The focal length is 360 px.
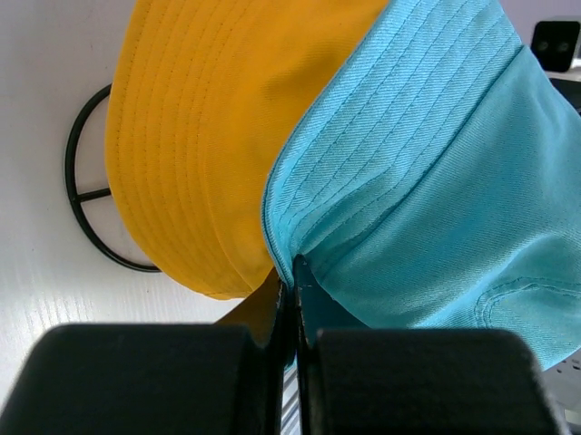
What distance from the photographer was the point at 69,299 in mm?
213

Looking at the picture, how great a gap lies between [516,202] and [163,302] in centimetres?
24.1

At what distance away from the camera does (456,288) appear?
0.148 m

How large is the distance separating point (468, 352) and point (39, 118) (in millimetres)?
235

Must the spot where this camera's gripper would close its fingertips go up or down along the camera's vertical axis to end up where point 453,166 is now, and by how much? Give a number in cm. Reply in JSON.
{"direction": "up", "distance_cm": 4.1}

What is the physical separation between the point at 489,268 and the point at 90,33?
25.6cm

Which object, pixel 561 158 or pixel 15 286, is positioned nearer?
pixel 561 158

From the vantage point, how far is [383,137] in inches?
5.22

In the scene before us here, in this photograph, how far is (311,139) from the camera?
0.122 m

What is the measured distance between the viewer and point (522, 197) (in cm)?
15.0

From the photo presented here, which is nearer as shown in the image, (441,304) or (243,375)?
(243,375)

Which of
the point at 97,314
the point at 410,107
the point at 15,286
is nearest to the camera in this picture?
the point at 410,107

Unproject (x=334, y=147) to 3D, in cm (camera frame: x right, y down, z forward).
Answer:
(1.6, -2.7, 12.8)

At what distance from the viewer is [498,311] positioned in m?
0.165

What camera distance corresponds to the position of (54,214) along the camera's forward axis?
0.204 metres

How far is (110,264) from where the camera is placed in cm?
23.5

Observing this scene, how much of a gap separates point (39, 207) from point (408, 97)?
19.9 centimetres

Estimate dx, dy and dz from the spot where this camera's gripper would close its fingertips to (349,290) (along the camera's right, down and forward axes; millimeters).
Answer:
(27, 12, 4)

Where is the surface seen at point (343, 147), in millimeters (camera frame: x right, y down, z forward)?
(19, -27, 129)

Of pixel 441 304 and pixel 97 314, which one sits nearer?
pixel 441 304

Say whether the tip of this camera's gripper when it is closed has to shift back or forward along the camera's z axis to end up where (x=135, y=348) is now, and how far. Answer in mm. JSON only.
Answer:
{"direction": "back", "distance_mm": 115}

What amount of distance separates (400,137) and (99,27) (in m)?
0.203

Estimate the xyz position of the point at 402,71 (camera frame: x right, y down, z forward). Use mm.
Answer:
(40, -54, 127)

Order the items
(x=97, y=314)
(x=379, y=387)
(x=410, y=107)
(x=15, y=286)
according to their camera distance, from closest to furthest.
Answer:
(x=379, y=387)
(x=410, y=107)
(x=15, y=286)
(x=97, y=314)

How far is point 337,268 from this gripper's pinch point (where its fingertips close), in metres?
0.022

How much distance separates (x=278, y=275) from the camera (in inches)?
4.63

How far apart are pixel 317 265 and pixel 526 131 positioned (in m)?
0.108
